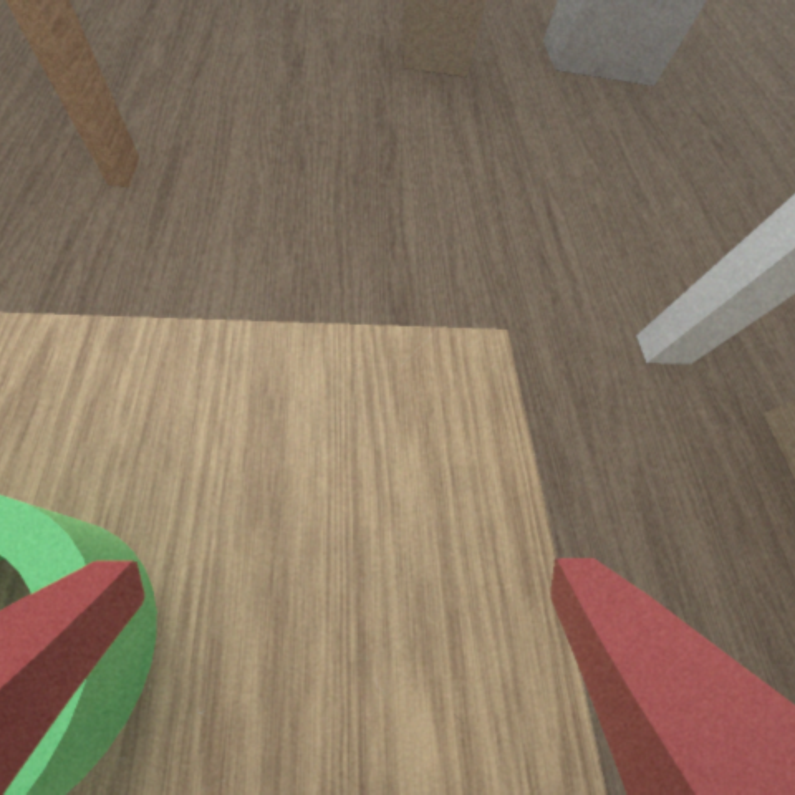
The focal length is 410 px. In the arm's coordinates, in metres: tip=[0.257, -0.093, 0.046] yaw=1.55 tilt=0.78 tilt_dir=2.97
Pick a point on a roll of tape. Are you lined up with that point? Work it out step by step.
Roll of tape: pixel (40, 562)
Spot straight below the gripper: (342, 591)
Offset right in the picture ≈ -0.094 m
Offset up in the picture ≈ 0.007 m
Picture right, in the arm's axes = (cos(yaw), sin(yaw)) = (cos(1.55), sin(1.55)) = (0.021, 1.000)
Picture up, in the arm's axes = (-sin(yaw), cos(yaw)) = (-1.000, 0.021)
Move = offset right · picture right + offset up · picture up = -0.094 · (0.021, 1.000) + 0.007 · (-1.000, 0.021) = (-0.009, -0.094) m
New position = tip + move = (0.257, -0.093) + (-0.009, -0.094) = (0.248, -0.187) m
Length of the move = √((-0.009)² + (-0.094)²) = 0.094 m
Lined up (within 0.02 m)? 0.094 ≥ 0.02, so no
